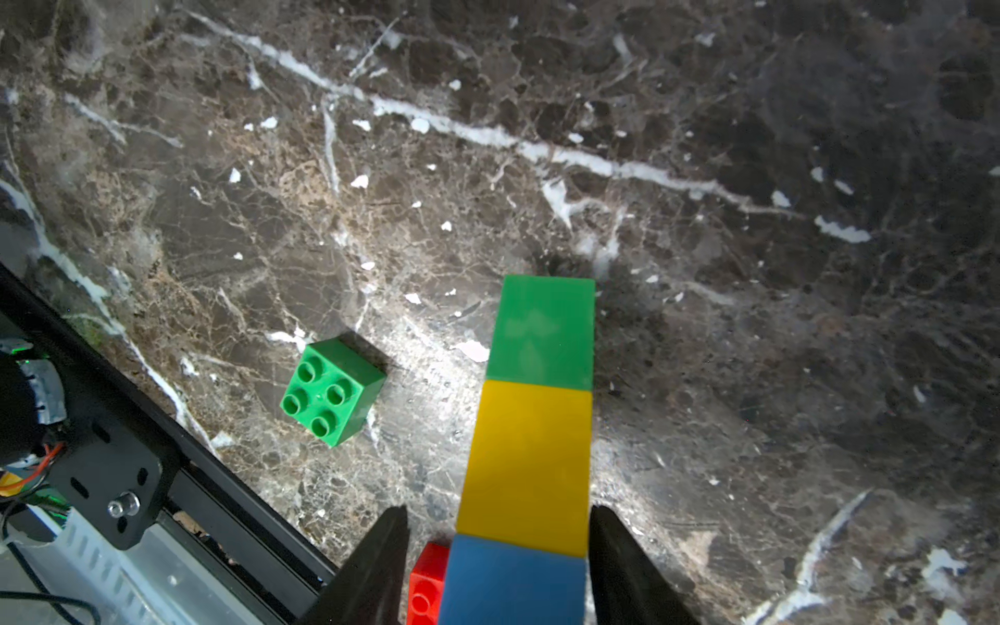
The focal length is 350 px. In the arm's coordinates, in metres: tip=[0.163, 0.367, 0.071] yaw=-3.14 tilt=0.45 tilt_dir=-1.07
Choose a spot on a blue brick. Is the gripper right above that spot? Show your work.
Blue brick: pixel (508, 584)
Spot straight below the gripper: (497, 522)
Error right in the picture ~ 0.007 m
Error up in the picture ~ 0.000 m
Picture right, in the arm's axes = (cos(yaw), sin(yaw)) = (cos(-3.14), sin(-3.14)) = (-1.000, -0.002)
Picture up, in the arm's axes = (-sin(yaw), cos(yaw)) = (0.002, -1.000)
Move = error right * picture right + error up * picture up = 0.007 * (-1.000, -0.002) + 0.000 * (0.002, -1.000) = (-0.007, 0.000) m
New position = tip + move = (0.163, 0.367) + (-0.007, 0.000) = (0.156, 0.367) m
Distance to move = sqrt((-0.007)**2 + 0.000**2) = 0.007 m
Lined up (within 0.02 m)? 0.007 < 0.02, so yes
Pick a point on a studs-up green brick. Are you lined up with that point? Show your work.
Studs-up green brick: pixel (335, 385)
Spot straight below the gripper: (497, 522)
Error right in the picture ~ -0.077 m
Error up in the picture ~ 0.021 m
Picture right, in the arm's axes = (cos(yaw), sin(yaw)) = (cos(-3.14), sin(-3.14)) = (-1.000, -0.002)
Picture up, in the arm's axes = (-sin(yaw), cos(yaw)) = (0.002, -1.000)
Move = error right * picture right + error up * picture up = -0.077 * (-1.000, -0.002) + 0.021 * (0.002, -1.000) = (0.077, -0.021) m
New position = tip + move = (0.163, 0.367) + (0.077, -0.021) = (0.240, 0.346) m
Distance to move = sqrt(0.077**2 + (-0.021)**2) = 0.080 m
Lined up (within 0.02 m)? 0.080 >= 0.02, so no
